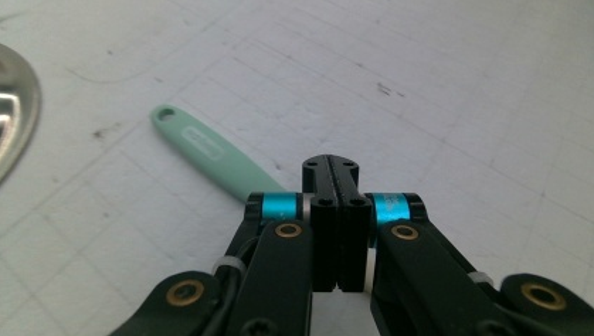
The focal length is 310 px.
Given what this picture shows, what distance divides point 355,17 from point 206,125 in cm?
12.0

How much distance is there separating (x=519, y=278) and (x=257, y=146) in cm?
11.4

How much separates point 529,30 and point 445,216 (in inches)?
5.96

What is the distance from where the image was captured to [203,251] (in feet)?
0.40

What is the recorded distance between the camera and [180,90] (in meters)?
0.16

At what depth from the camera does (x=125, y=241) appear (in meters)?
0.12

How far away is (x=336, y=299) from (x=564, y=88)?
0.571 feet

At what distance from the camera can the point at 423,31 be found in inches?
7.51

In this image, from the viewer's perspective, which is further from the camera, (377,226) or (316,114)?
(316,114)

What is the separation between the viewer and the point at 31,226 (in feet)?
0.41

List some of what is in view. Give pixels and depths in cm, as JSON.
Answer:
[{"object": "mint-green handle", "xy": [210, 150], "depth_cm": 14.1}]

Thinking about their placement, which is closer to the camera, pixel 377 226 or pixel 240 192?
pixel 377 226

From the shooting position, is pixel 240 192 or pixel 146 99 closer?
pixel 240 192

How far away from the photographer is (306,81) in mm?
168

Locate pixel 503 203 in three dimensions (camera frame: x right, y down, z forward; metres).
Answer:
(0.092, 0.016, 0.136)

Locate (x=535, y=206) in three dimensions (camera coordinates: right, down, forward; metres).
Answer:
(0.106, 0.017, 0.135)

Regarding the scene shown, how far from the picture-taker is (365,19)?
0.643 feet

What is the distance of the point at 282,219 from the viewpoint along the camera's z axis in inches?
3.03
